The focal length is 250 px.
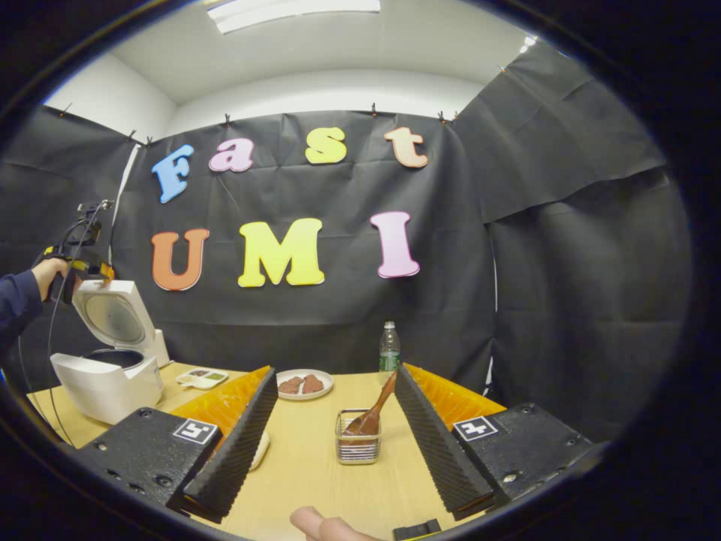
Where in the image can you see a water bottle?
(387, 347)

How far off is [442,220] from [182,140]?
4.747 feet

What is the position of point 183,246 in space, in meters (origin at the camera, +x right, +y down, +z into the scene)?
(-0.771, -0.124, 0.853)

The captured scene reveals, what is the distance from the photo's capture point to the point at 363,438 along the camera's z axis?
31.0 centimetres

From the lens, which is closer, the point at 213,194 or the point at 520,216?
the point at 520,216

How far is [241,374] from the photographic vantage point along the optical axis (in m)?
0.725

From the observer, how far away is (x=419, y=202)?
1.010m

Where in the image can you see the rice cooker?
[109,376]

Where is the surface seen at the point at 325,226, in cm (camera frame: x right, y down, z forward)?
(-14.2, -20.8, 98.3)

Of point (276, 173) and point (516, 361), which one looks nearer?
point (516, 361)

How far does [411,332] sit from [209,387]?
78.4 cm

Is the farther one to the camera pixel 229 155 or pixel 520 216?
pixel 229 155

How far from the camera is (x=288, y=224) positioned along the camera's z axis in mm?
959

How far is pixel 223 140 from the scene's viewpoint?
0.928m

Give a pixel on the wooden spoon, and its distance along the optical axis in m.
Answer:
[373, 411], 0.356 m

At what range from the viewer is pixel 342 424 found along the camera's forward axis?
0.365 metres

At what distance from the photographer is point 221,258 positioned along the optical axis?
34.93 inches

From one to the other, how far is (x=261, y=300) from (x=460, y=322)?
83.4 centimetres

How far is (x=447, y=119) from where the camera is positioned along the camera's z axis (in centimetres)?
113.8

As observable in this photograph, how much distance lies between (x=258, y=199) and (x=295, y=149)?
13.11 inches

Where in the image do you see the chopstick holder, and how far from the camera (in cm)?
[358,446], 30.6 cm
